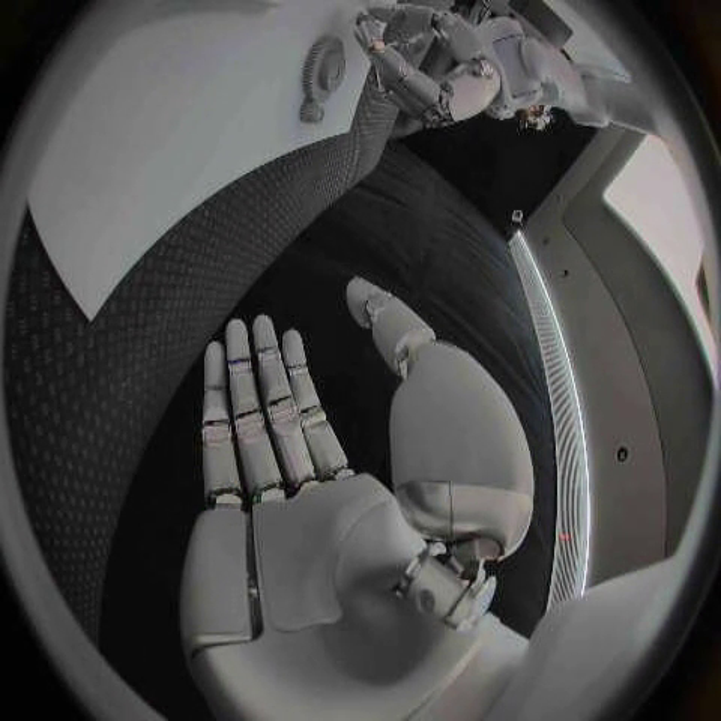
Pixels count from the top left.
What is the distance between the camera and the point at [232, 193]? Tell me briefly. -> Close to 13.3 centimetres.
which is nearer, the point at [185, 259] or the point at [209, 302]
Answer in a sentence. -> The point at [185, 259] is closest.
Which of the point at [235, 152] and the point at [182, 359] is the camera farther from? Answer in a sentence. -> My answer is the point at [182, 359].
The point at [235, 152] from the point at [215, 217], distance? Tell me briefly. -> Roughly 4.7 centimetres in a straight line.
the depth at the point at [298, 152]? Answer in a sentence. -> Its depth is about 18.3 centimetres.
